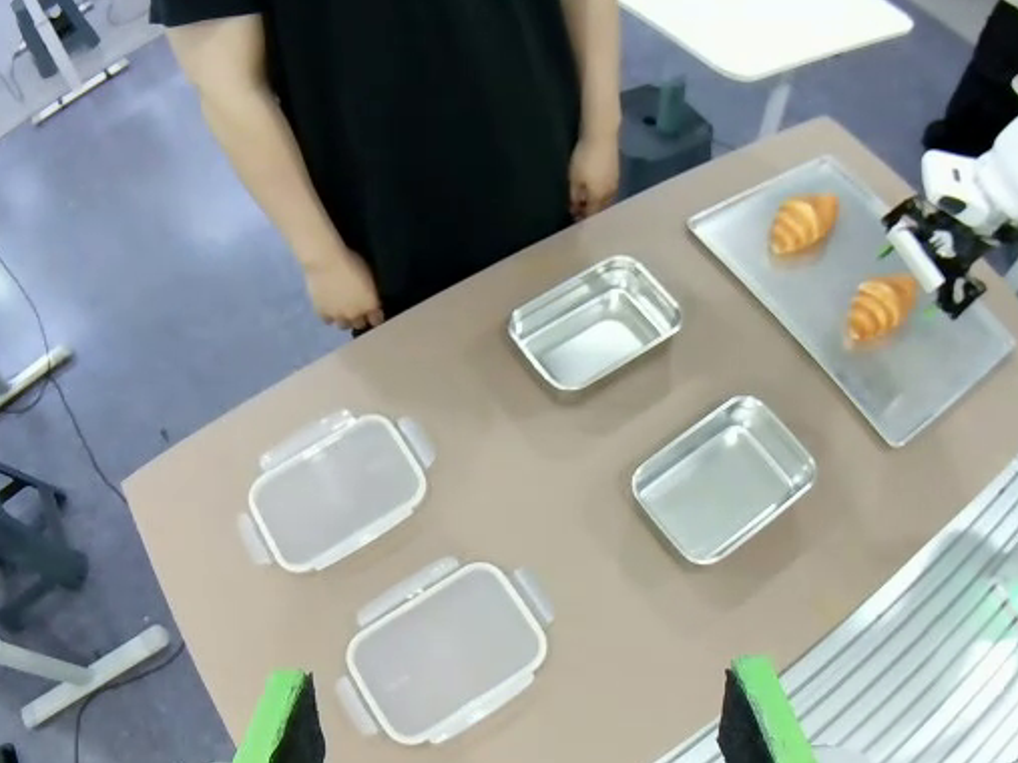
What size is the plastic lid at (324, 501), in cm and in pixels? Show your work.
Actual size ≈ 19.1 cm
Edges: (265, 541), (408, 447)
Size in the image = √((408 - 265)² + (541 - 447)²) = 171 px
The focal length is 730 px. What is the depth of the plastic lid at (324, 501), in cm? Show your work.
Depth = focal length × actual size / size in the image = 730 × 19.1 / 171 = 81.5 cm
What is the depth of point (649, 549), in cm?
76.6
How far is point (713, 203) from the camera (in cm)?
95.4
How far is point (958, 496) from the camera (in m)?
0.781
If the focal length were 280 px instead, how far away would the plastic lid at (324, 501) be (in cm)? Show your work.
Depth = focal length × actual size / size in the image = 280 × 19.1 / 171 = 31.3 cm
